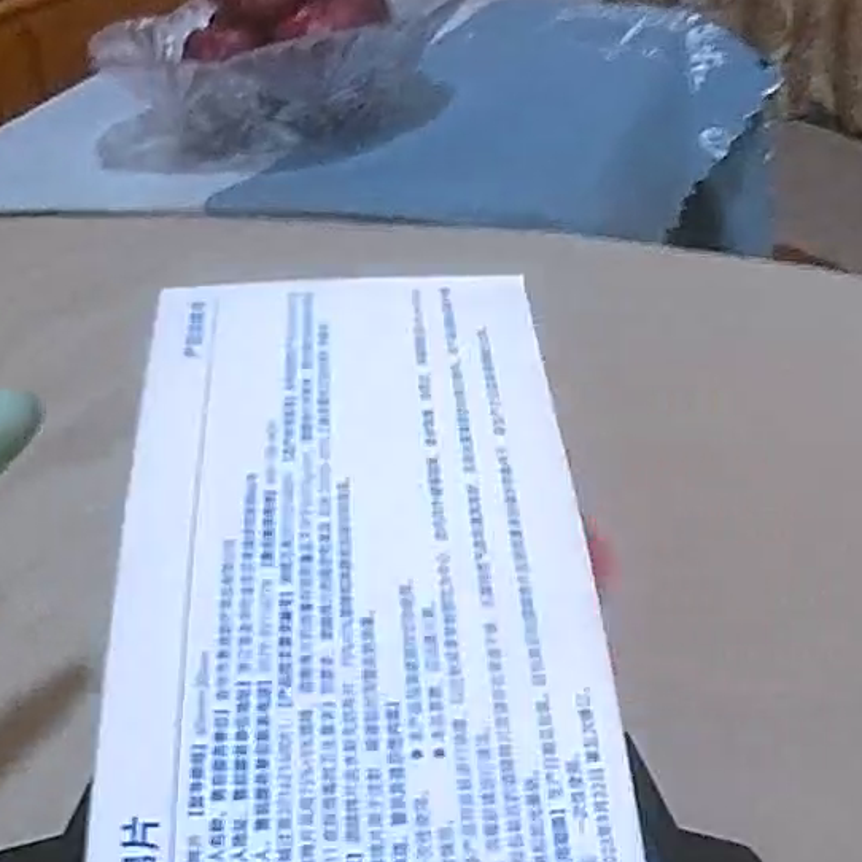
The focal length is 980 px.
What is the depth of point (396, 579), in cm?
10.8
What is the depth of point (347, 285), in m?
0.139
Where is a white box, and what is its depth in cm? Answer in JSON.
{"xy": [369, 648], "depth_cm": 10.2}
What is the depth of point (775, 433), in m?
0.328
